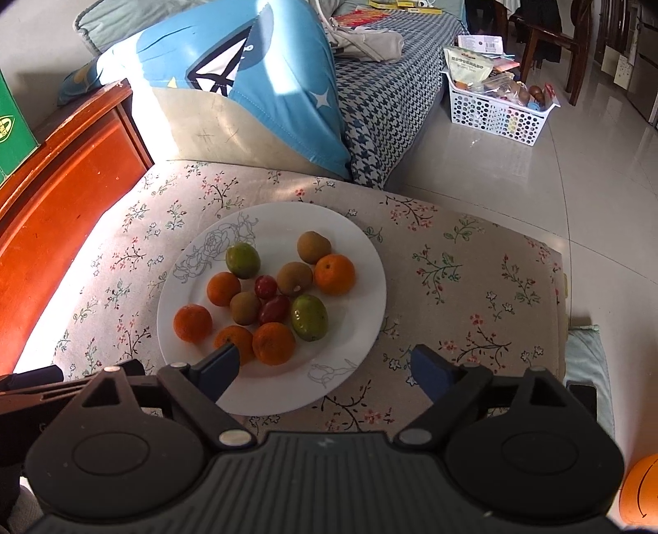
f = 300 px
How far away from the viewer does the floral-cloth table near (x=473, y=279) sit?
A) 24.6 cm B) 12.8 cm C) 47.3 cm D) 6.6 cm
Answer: A) 24.6 cm
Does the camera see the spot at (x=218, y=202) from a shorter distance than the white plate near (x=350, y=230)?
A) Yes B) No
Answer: B) No
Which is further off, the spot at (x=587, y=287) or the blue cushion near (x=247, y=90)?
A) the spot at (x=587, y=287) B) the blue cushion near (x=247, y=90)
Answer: A) the spot at (x=587, y=287)
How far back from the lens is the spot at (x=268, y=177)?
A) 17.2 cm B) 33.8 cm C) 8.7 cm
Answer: B) 33.8 cm
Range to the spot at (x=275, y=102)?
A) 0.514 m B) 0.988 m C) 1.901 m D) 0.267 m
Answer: D) 0.267 m
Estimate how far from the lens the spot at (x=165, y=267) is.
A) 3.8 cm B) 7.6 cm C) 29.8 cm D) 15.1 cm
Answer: C) 29.8 cm
